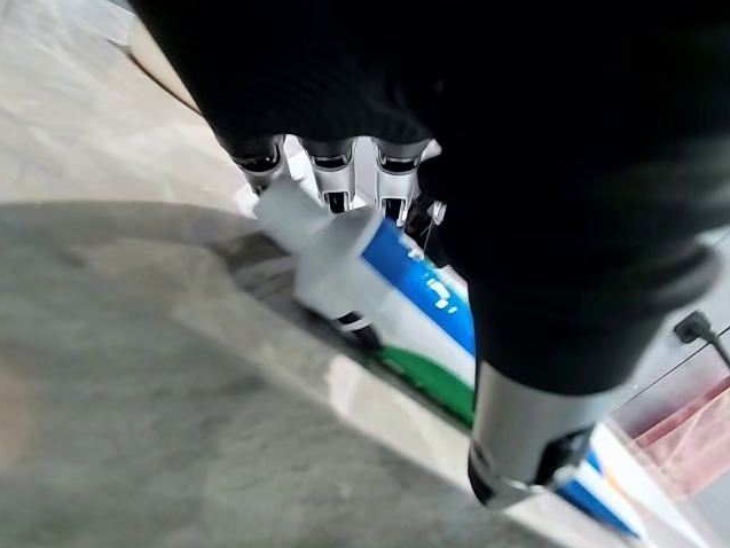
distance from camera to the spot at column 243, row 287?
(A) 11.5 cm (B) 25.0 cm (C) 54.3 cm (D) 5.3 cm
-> A
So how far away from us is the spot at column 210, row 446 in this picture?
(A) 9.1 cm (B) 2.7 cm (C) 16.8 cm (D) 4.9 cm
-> A
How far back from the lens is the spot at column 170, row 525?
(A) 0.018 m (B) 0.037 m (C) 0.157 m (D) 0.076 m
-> D
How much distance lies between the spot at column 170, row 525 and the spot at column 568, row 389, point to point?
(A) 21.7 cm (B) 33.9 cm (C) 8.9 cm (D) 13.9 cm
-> C
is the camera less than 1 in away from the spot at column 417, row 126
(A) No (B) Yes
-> A
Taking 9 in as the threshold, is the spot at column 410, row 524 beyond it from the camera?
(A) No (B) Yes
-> A
